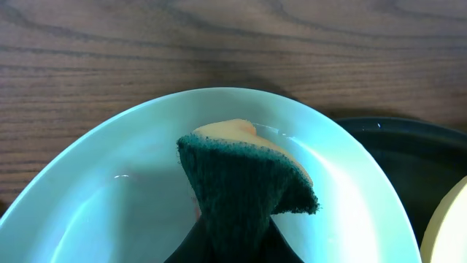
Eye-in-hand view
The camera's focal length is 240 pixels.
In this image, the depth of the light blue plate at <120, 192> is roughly 12 centimeters.
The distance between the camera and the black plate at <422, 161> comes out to 16 centimeters.
